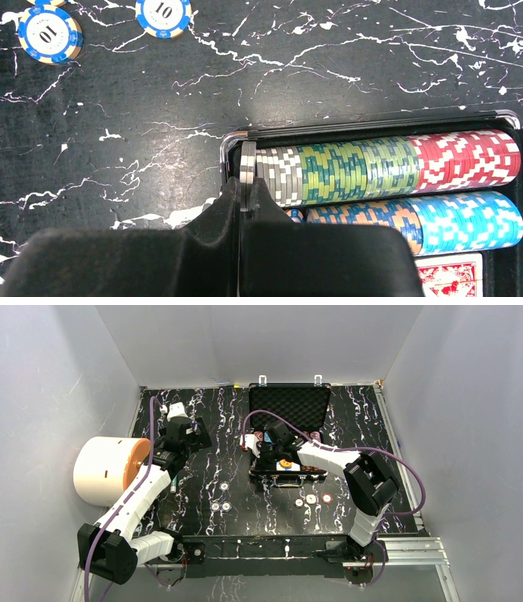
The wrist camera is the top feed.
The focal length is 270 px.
The grey chip near (247,162) lies at roughly 0.14 m from the camera.
The tabletop near (259,118) has a depth from the camera of 0.21 m.
Measured from the camera, point (398,115) sits behind point (395,223) by 0.04 m.
Relative to the camera, point (381,42) sits at a depth of 0.21 m.
Seen from the camera, point (283,177) lies at a depth of 0.16 m.
